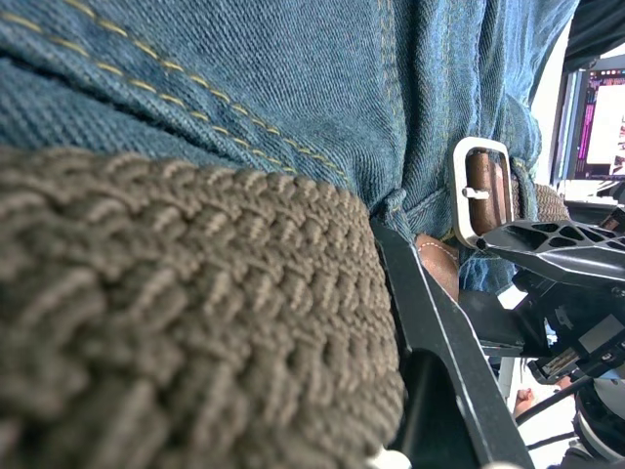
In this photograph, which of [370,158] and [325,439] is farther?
[370,158]

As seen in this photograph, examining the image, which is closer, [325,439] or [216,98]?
[325,439]

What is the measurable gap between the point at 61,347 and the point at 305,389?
0.083 feet

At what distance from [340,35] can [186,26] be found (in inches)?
1.61

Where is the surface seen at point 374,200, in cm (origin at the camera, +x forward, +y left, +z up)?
(10.0, -1.6, 0.8)

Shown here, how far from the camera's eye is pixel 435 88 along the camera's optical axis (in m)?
0.116

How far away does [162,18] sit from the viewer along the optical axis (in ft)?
0.216

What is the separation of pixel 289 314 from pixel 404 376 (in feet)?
0.073

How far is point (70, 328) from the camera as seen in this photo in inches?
1.40

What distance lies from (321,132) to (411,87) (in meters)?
0.043

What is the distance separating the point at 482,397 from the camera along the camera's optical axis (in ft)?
0.185

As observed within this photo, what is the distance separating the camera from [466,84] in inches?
5.19

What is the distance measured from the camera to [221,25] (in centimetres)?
7.3

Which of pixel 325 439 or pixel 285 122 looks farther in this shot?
pixel 285 122

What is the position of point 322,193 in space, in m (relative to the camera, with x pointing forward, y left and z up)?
(0.063, -0.002, 0.006)

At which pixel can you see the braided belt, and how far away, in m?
(186, 313), 0.042 m

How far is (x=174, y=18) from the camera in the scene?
0.067 meters

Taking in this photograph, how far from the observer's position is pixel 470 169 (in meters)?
0.133
